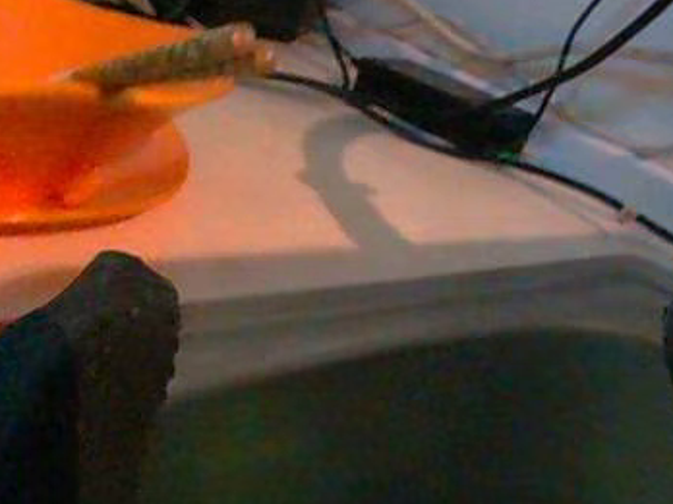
Range to the patterned stick at (167, 60)? Use a full sentence.
=> Judging by eye, the patterned stick at (167, 60) is 20.1cm from the camera.
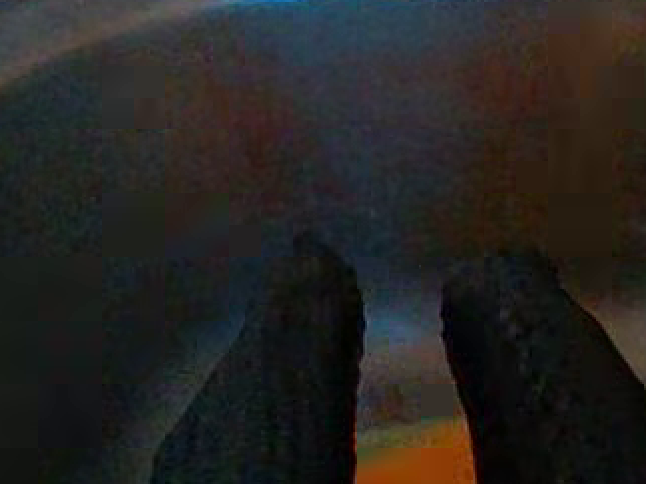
Range to the surface at (58, 267)? Use a full sentence.
=> Judging by eye, the surface at (58, 267) is 27.6cm from the camera.
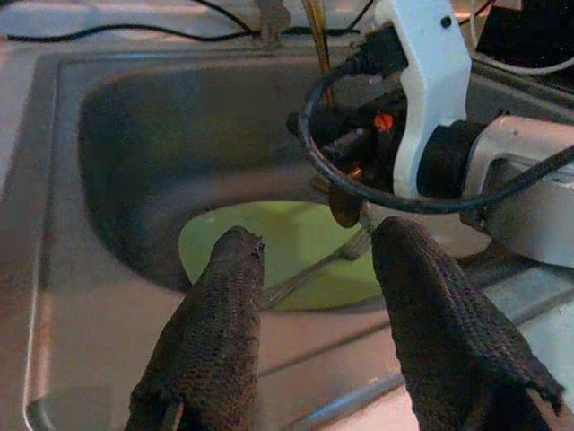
Range to the green plate at (296, 252)? Use a full sentence.
=> Judging by eye, the green plate at (296, 252) is 42.4cm from the camera.
